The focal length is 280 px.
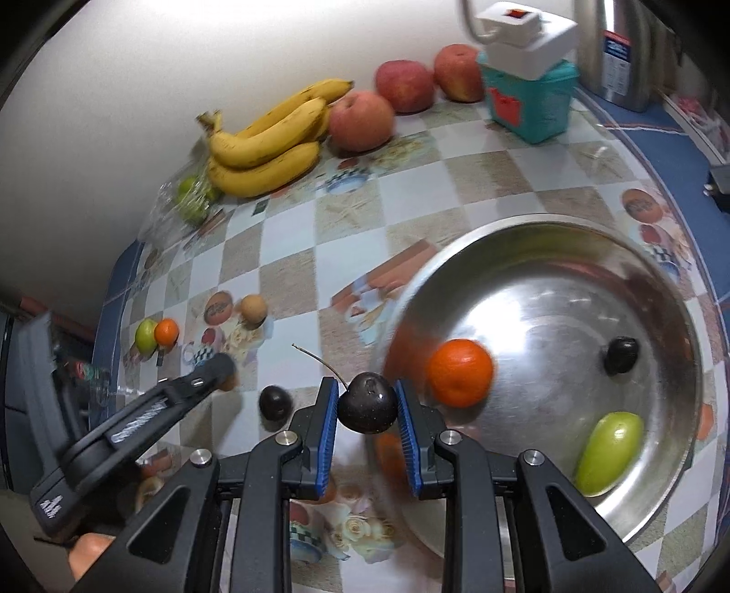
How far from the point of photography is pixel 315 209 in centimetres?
26.5

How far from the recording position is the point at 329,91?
0.826 feet

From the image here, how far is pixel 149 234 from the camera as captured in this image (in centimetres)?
35.1

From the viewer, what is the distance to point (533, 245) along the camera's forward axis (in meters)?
0.158

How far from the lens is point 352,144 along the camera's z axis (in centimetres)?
25.7

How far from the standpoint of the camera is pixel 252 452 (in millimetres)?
71

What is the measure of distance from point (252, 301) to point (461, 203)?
197 millimetres

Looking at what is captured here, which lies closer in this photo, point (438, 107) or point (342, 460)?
point (342, 460)

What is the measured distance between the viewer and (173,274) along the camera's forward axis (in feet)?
1.128

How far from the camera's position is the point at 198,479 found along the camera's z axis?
5.6 centimetres

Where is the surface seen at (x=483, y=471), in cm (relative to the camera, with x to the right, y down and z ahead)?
(3.3, 4.4, 6.3)

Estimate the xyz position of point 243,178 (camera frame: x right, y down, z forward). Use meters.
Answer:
(-0.150, -0.169, 0.297)

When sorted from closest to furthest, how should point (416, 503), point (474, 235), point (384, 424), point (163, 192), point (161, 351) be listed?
point (384, 424) → point (416, 503) → point (474, 235) → point (161, 351) → point (163, 192)

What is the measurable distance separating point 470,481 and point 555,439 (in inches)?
4.85

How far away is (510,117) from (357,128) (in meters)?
0.155

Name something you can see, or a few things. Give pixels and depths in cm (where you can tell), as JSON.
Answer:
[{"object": "green fruit", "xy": [609, 452]}, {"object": "steel bowl", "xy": [466, 242], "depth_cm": 16.3}, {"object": "dark cherry", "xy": [621, 355]}]

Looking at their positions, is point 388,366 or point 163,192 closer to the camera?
point 388,366

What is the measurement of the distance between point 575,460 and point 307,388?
0.203m
